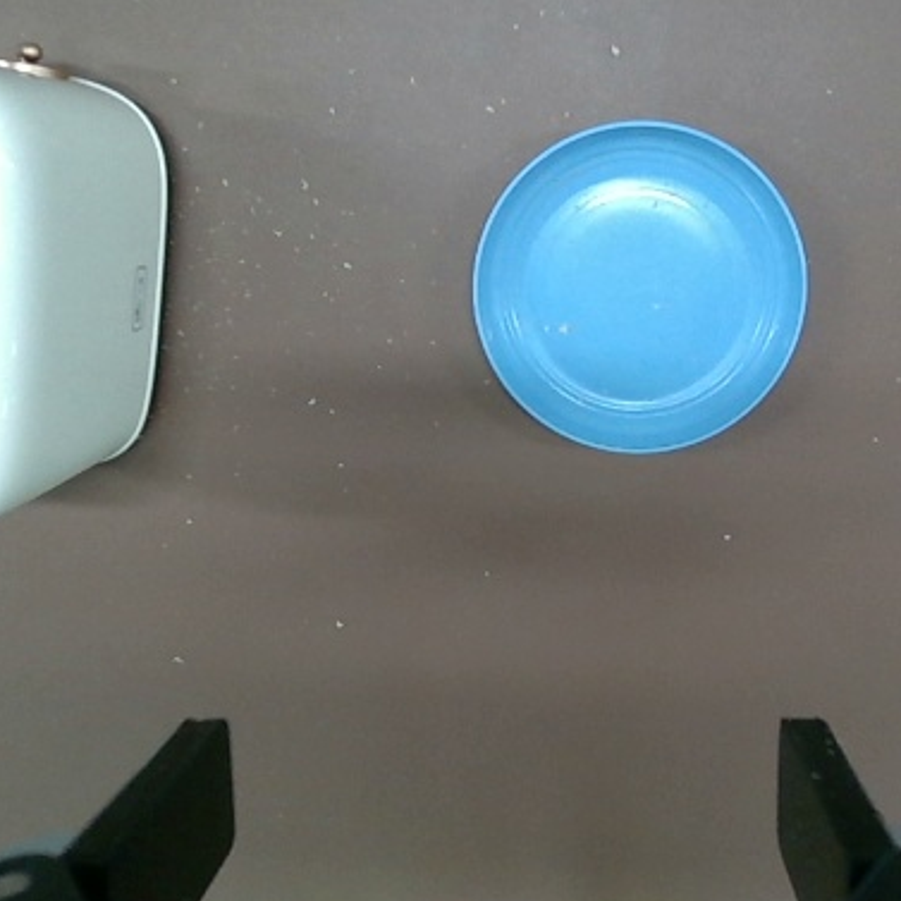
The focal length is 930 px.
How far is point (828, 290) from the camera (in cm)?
57.8
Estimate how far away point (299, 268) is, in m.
0.57
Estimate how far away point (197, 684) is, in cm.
63.2
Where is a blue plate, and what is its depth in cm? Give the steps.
Pixel: (636, 283)
Edge pixels: (474, 287), (808, 287)
Size in pixels = 808 - 474 = 334 px
Physical size ~ 20.0 cm
Distance from the camera = focal length * physical size / size in pixels = 930 * 20.0 / 334 = 55.7 cm
